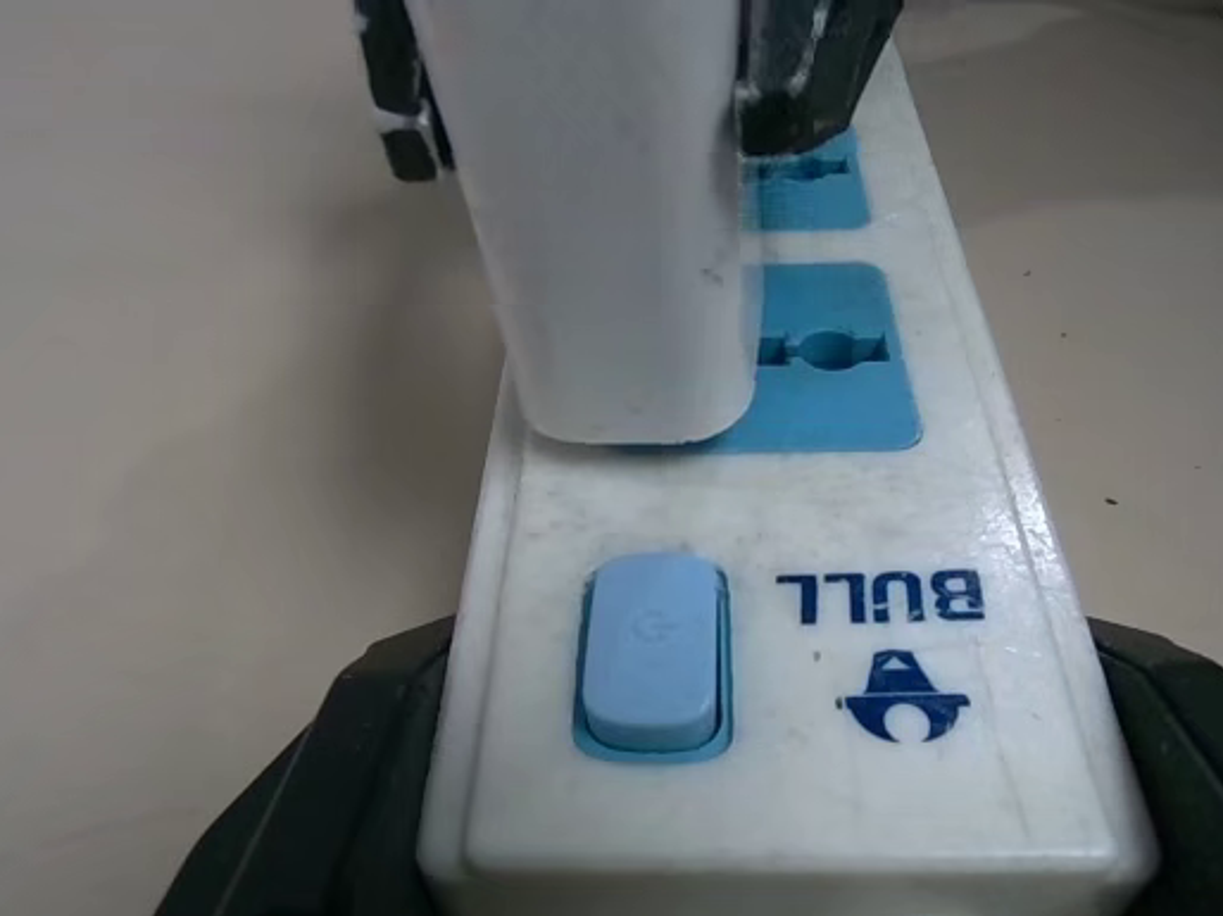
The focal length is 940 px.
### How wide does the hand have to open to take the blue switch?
1.1 cm.

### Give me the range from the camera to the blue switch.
7.7 cm.

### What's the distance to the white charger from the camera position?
7.0 cm.

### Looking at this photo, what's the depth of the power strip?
8.7 cm.

